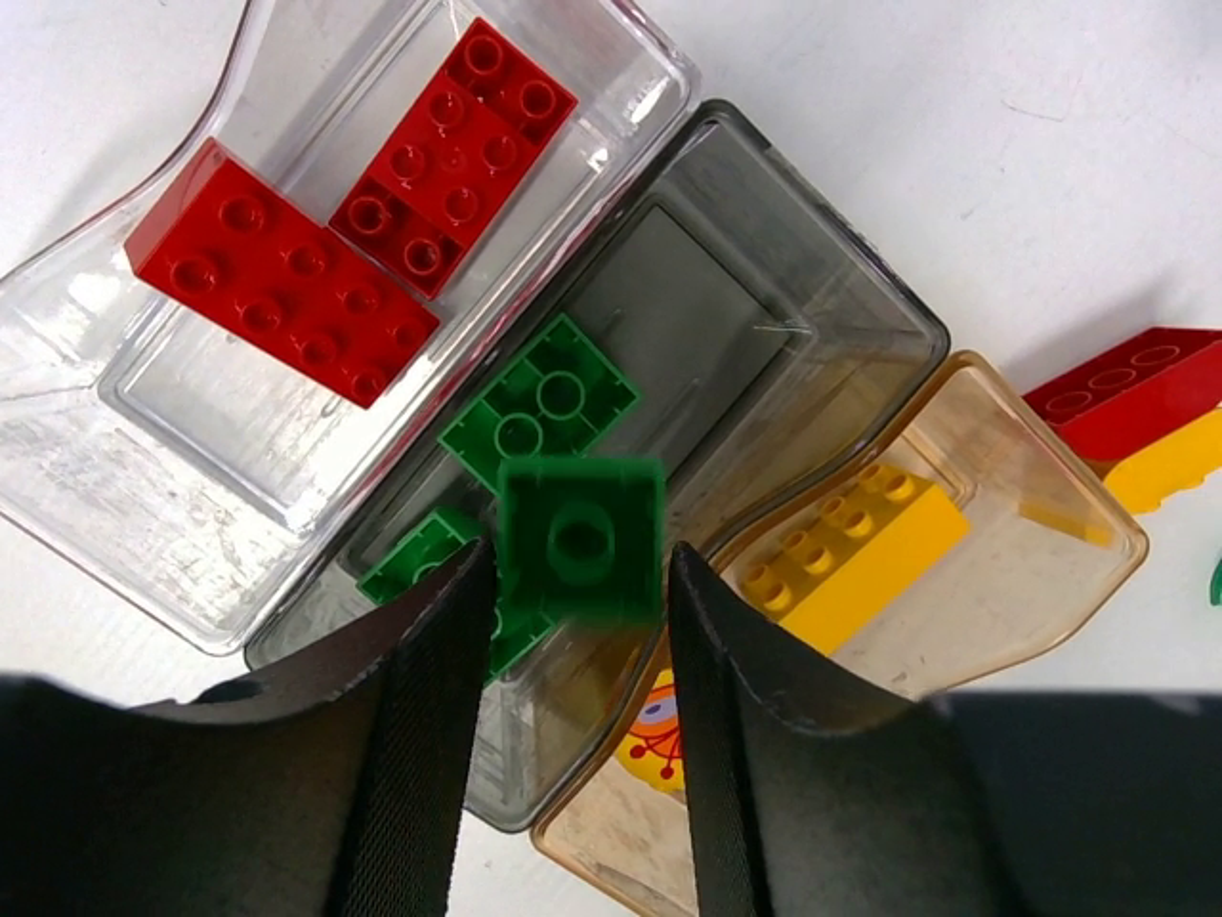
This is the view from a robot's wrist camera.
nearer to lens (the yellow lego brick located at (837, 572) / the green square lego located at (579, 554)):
The green square lego.
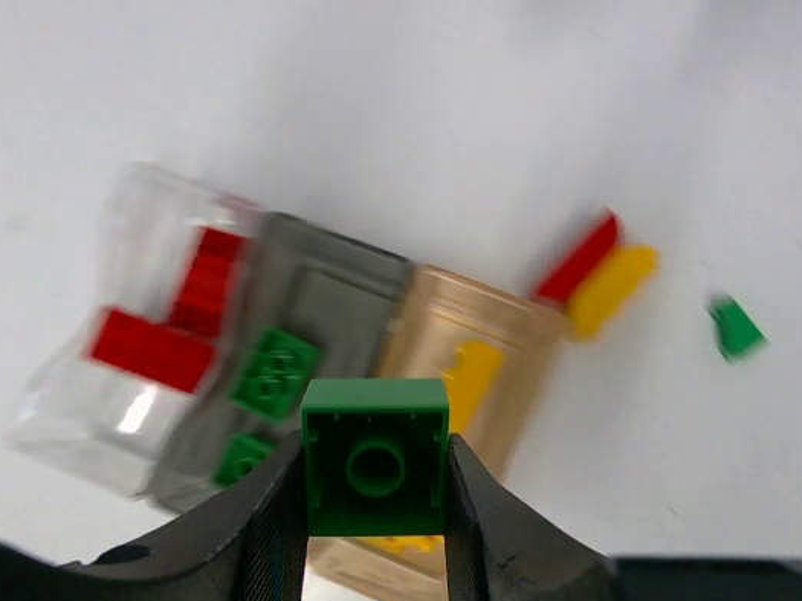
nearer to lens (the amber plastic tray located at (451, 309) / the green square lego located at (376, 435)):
The green square lego.
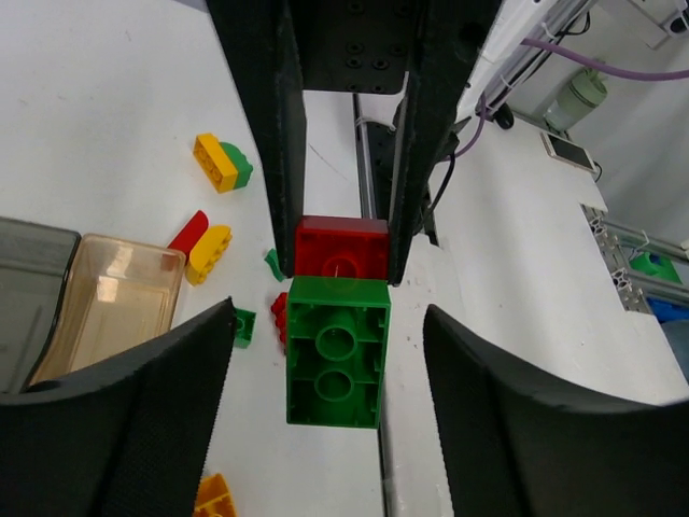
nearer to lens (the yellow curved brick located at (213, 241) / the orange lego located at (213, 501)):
The orange lego.
